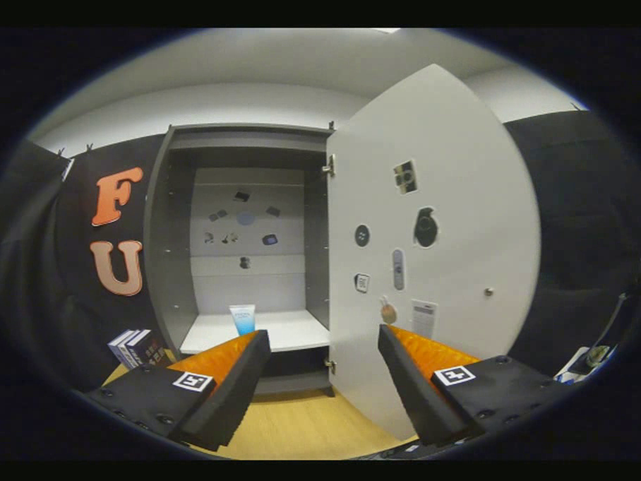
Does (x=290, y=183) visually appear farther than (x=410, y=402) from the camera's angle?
Yes

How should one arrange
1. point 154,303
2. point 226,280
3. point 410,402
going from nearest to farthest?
point 410,402, point 154,303, point 226,280

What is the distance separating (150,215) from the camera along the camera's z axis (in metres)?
0.360

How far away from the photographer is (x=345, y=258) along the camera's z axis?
47.4 centimetres

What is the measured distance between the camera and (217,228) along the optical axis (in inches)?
28.71

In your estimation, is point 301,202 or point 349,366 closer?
point 349,366

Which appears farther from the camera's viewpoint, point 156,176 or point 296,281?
point 296,281

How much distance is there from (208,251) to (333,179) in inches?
19.51

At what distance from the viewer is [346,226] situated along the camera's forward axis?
0.467 m

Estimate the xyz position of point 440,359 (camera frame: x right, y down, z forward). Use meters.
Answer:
(0.060, 0.067, 0.089)

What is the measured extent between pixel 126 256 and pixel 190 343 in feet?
2.009

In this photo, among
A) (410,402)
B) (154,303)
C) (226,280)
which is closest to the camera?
(410,402)

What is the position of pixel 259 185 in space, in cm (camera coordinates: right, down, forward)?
(-21.6, -22.6, 78.2)

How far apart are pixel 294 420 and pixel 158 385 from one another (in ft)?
1.999

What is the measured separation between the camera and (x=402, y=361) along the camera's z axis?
95mm

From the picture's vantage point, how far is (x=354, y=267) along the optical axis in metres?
0.445

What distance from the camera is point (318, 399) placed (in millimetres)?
537

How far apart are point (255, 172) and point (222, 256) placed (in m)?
0.356

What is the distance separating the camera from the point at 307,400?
52.5cm

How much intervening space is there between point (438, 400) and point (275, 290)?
2.555 feet

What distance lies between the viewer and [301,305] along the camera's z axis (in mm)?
827

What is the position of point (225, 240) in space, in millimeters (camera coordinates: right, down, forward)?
(-321, -3, 738)

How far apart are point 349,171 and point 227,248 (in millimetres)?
509
